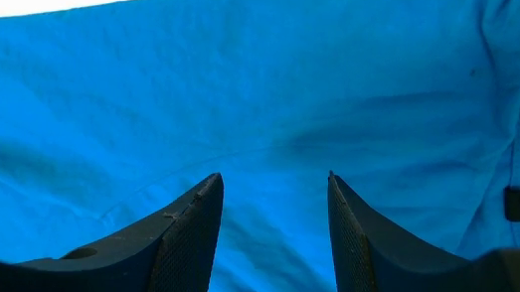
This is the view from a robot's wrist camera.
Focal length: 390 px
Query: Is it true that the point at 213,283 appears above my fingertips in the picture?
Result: No.
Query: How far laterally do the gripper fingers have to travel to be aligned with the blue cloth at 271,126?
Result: It's 0.3 cm left.
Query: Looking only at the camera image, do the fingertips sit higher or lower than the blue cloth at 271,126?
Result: The fingertips are lower in the camera image.
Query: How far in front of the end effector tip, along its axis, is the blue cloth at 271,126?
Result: 4.4 cm in the pointing direction.
